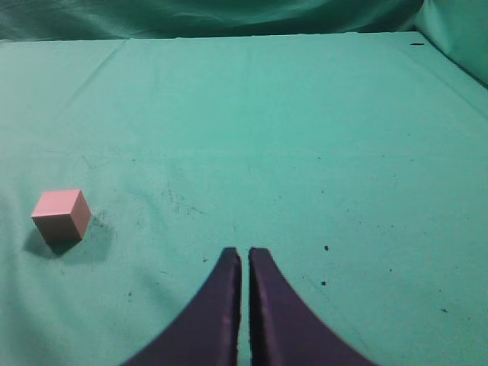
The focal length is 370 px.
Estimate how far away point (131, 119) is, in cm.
46.3
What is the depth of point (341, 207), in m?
0.322
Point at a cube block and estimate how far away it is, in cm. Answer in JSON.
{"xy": [62, 216], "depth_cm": 29.4}
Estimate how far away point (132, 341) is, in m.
0.240
